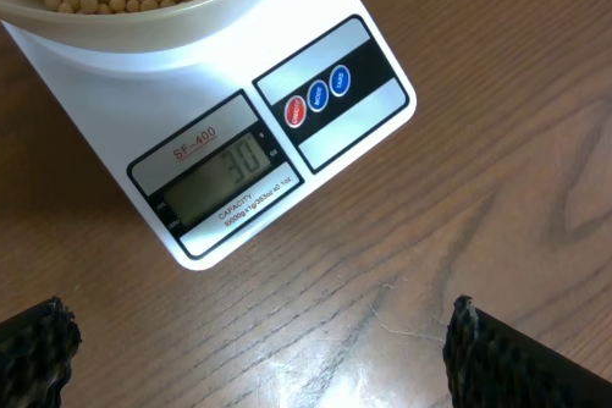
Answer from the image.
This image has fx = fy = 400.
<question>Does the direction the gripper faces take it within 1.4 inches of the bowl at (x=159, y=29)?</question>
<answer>No.</answer>
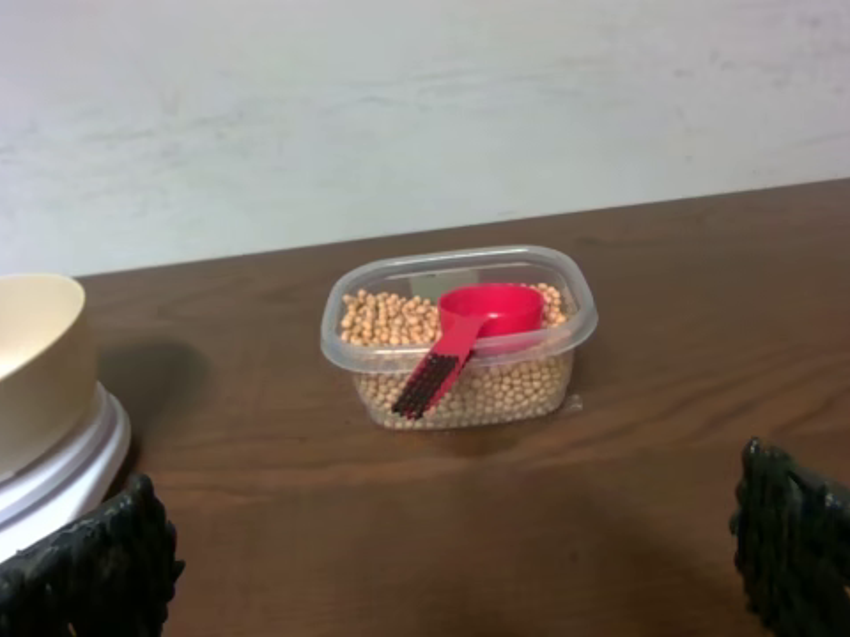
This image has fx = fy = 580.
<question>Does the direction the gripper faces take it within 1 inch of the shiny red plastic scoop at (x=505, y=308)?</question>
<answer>No.</answer>
